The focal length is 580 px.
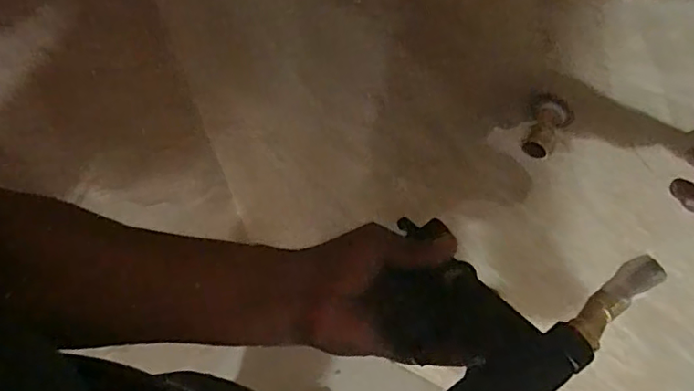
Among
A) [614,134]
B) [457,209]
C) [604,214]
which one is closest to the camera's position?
[614,134]

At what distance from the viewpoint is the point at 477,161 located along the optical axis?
559 millimetres

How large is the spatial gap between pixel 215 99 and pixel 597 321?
0.530 meters

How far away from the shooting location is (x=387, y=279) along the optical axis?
42.4cm

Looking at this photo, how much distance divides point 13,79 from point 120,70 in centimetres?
15.3

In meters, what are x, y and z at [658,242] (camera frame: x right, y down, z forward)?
(0.280, 0.042, 0.517)

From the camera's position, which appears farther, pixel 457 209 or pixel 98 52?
pixel 457 209

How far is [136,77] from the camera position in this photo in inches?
26.35

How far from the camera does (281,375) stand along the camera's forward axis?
4.508 feet

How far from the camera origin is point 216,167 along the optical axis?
864mm

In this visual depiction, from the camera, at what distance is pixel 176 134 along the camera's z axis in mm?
772

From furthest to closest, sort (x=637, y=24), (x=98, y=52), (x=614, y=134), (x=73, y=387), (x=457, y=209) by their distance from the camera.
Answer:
(x=457, y=209)
(x=98, y=52)
(x=614, y=134)
(x=73, y=387)
(x=637, y=24)

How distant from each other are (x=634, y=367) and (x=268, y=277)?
54.8 centimetres

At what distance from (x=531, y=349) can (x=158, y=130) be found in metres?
0.545

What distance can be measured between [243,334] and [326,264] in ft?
0.258

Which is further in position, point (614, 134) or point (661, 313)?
point (661, 313)

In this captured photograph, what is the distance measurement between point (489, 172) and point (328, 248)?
0.211 m

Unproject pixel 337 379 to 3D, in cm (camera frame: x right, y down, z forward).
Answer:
(-2.3, 43.3, 135.4)

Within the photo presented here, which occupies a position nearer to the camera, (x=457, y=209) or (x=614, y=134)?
(x=614, y=134)

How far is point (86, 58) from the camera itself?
0.592m

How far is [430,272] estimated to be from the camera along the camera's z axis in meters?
0.420

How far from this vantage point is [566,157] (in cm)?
48.2

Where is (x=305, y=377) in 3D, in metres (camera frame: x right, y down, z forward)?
(-0.099, 0.433, 1.366)
